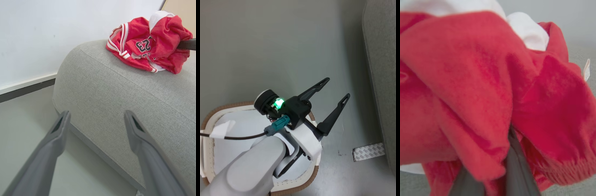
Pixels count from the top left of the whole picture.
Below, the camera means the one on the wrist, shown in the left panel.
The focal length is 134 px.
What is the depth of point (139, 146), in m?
0.08
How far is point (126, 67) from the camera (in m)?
0.32
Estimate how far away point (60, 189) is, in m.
0.37
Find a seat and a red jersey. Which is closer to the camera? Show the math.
Seat: at (164, 109), depth ~ 27.7 cm
Red jersey: at (148, 46), depth ~ 31.1 cm
Comparison: 27.7 < 31.1
Closer to the camera: seat
